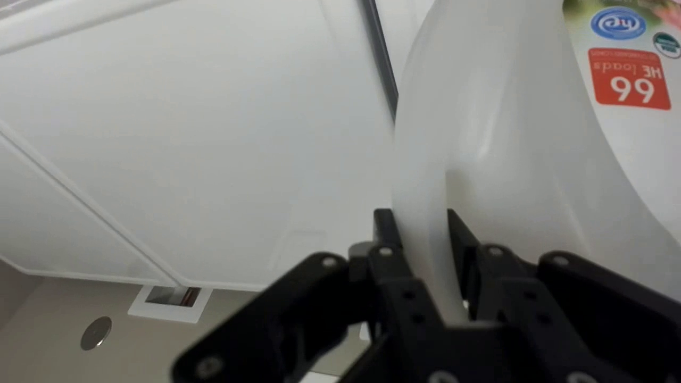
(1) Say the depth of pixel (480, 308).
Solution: 0.120 m, roughly.
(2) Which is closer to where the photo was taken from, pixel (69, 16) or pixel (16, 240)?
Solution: Closer: pixel (69, 16)
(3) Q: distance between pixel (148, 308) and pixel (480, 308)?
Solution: Close to 1.260 m.
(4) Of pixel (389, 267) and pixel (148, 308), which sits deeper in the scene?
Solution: I think pixel (148, 308).
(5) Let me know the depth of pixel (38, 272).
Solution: Estimated at 1.267 m.
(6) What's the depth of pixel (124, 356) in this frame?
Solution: 1.085 m.
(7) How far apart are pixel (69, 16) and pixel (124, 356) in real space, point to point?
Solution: My estimate is 0.963 m.
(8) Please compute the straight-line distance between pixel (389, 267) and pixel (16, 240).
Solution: 1.336 m or so.
